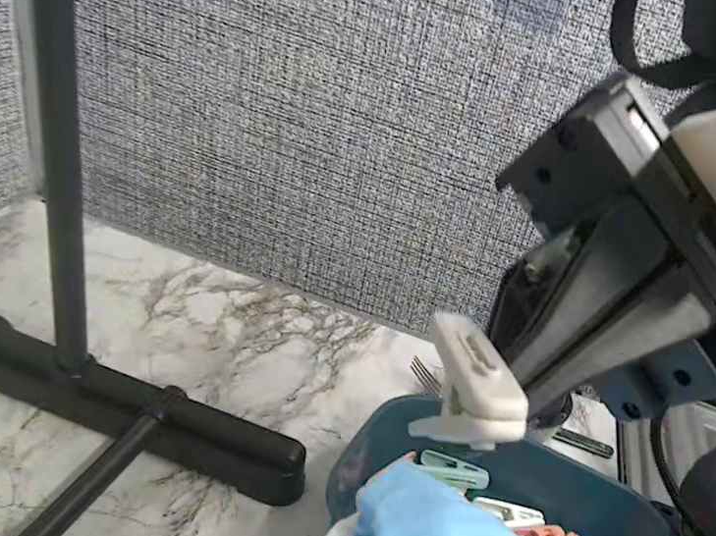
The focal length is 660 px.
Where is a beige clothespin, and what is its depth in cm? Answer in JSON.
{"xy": [471, 378], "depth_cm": 14.7}
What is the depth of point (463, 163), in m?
0.71
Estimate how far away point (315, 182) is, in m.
0.75
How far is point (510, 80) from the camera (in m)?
0.67
